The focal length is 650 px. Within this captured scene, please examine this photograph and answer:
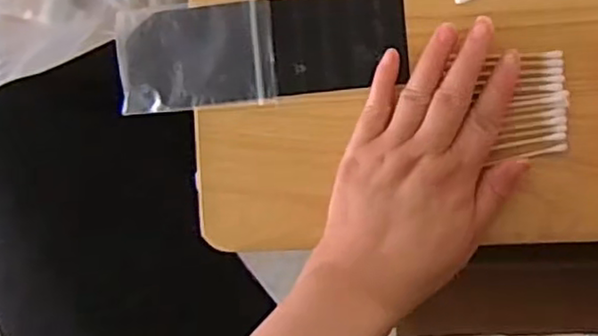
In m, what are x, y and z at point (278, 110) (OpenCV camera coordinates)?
(-0.011, -0.036, 0.409)

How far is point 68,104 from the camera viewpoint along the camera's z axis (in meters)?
0.63

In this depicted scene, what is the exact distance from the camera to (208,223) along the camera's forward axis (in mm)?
433

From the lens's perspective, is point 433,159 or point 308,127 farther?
point 308,127

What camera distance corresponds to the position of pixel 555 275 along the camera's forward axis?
0.52 metres

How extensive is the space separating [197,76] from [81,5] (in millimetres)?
547

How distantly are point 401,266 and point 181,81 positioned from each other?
180 millimetres

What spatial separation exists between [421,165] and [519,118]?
66 mm

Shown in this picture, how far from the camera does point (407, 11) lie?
1.259ft

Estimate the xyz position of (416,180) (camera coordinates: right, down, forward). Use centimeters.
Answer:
(6.6, 0.7, 36.1)

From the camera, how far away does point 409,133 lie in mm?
368

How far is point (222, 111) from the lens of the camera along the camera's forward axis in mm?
418

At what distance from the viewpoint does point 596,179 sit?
0.37 meters

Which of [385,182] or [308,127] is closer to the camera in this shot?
[385,182]

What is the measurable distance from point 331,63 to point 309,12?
3.5 cm

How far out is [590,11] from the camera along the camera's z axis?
357mm

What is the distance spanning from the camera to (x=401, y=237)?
1.175ft

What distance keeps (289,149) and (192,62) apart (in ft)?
0.27

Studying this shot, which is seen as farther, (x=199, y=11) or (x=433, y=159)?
(x=199, y=11)

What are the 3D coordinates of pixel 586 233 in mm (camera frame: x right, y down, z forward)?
(171, 40, 375)

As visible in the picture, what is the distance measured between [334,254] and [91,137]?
0.36 m
